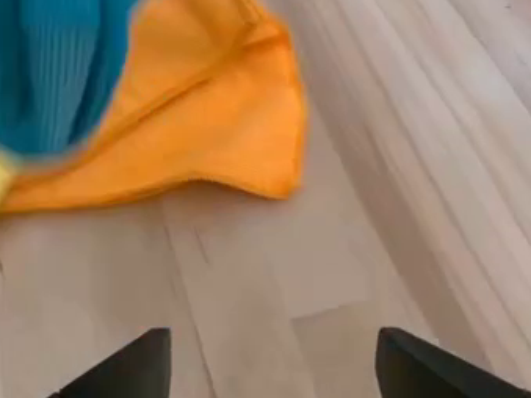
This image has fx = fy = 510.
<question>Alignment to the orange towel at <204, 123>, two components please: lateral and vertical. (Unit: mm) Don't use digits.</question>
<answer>Left: thirty millimetres, up: twenty-five millimetres</answer>
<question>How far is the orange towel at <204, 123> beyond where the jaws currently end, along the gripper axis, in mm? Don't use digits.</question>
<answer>Two hundred fifteen millimetres</answer>
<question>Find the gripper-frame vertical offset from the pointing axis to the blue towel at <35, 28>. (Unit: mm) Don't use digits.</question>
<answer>Up: sixty-six millimetres</answer>
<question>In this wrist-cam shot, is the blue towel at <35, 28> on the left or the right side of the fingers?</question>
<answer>Left</answer>
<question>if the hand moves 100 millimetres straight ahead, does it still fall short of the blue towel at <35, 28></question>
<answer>No</answer>
